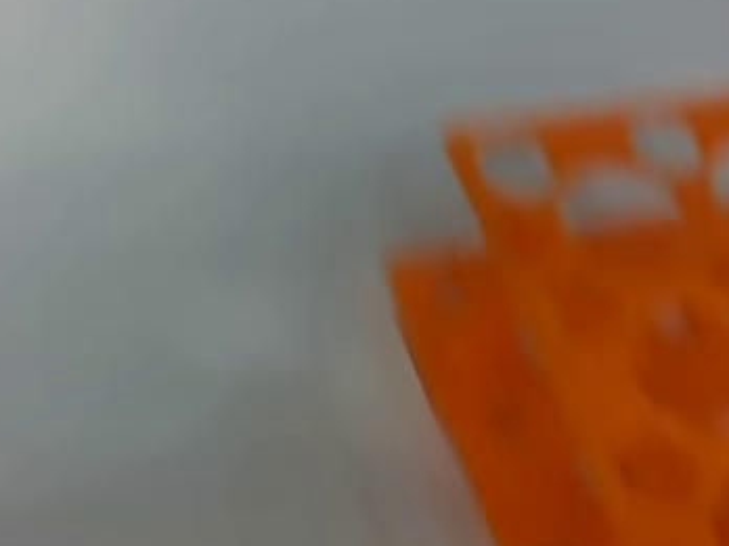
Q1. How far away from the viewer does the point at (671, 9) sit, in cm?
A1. That's 37.2 cm.

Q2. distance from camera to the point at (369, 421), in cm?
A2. Its depth is about 28.5 cm.

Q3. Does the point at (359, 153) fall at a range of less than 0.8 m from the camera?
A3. Yes

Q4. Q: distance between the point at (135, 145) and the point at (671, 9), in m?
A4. Roughly 0.162 m.

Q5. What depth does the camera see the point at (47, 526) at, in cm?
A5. 25.8 cm from the camera.

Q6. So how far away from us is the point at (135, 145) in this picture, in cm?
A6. 31.3 cm.

